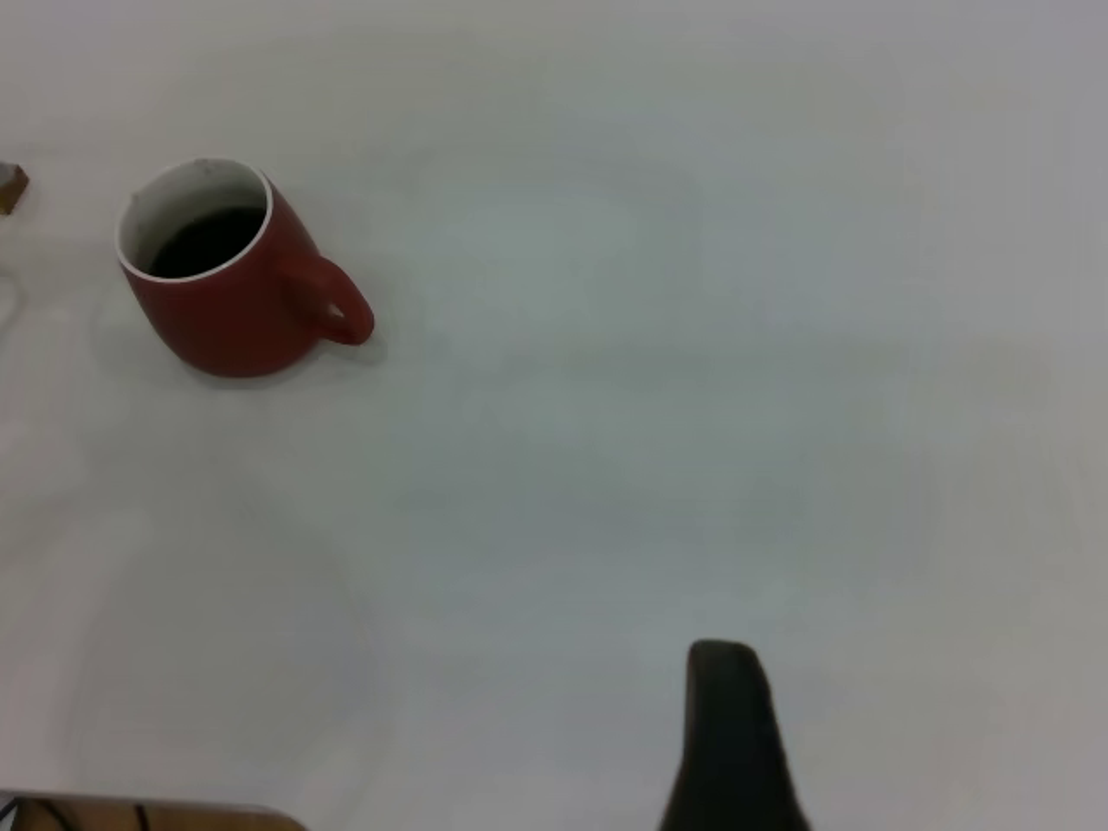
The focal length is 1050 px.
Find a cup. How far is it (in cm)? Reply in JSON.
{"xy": [217, 312], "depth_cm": 51.2}
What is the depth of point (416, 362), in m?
0.56
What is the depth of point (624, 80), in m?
0.65
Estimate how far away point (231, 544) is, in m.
0.52
